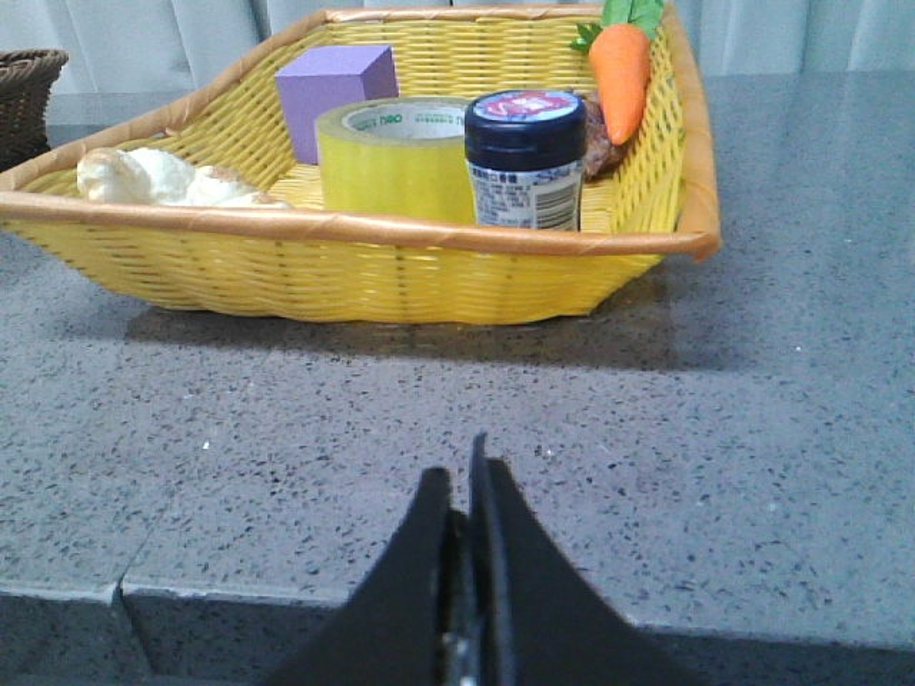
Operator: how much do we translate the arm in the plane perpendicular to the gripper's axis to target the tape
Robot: 3.3cm to the left; 2.8cm up
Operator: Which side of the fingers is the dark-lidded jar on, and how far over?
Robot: 2.3cm to the right
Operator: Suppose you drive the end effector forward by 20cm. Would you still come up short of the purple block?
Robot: yes
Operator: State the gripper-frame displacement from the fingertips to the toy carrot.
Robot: 9.7cm to the right; 6.4cm up; 35.8cm forward
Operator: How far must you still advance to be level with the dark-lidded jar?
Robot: 16.9cm
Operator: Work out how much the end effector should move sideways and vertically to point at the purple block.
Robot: 7.9cm to the left; 5.2cm up
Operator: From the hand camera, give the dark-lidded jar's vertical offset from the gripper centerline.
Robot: 3.7cm up
